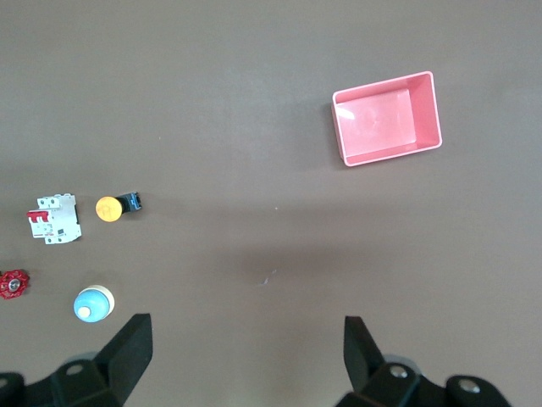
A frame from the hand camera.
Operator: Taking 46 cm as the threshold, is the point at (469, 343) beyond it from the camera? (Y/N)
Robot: Y
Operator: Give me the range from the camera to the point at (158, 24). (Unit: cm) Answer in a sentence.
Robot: The camera is separated from the point at (158, 24) by 52.0 cm.
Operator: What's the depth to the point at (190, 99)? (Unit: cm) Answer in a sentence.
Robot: The image puts the point at (190, 99) at a depth of 53.8 cm.
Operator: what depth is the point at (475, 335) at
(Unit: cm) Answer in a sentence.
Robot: The point at (475, 335) lies at roughly 59.1 cm from the camera.
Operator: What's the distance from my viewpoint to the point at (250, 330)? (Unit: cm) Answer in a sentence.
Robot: Measured from the camera, the point at (250, 330) is 60.0 cm away.
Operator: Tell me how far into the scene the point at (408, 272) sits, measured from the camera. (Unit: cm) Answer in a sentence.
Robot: The point at (408, 272) lies at roughly 57.6 cm from the camera.
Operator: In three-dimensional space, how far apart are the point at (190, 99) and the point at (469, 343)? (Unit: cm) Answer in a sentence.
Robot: The distance separating the point at (190, 99) and the point at (469, 343) is roughly 65.6 cm.
